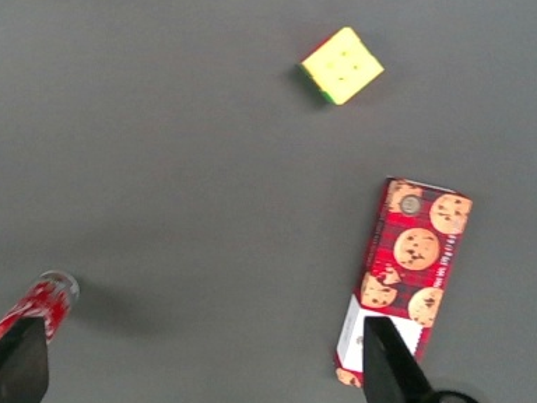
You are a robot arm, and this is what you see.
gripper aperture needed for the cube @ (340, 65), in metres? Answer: About 0.060 m across.
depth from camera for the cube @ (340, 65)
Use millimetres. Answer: The cube @ (340, 65) sits about 532 mm away.
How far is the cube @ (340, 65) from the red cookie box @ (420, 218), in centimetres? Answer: About 18.8 cm apart.
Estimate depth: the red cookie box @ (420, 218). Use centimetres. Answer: It's roughly 57.3 cm from the lens.
